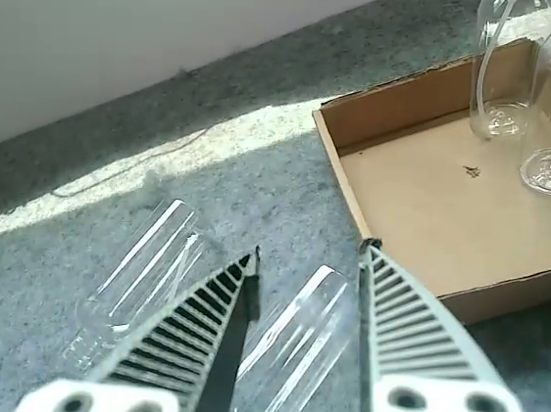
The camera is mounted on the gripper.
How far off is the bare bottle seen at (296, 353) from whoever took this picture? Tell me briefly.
Roughly 23.7 cm from the viewpoint.
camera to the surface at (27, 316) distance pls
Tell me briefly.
Roughly 30.3 cm from the viewpoint.
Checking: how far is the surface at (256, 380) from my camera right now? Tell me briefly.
The depth is 23.4 cm.
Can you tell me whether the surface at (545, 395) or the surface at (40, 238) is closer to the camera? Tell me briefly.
Closer: the surface at (545, 395)
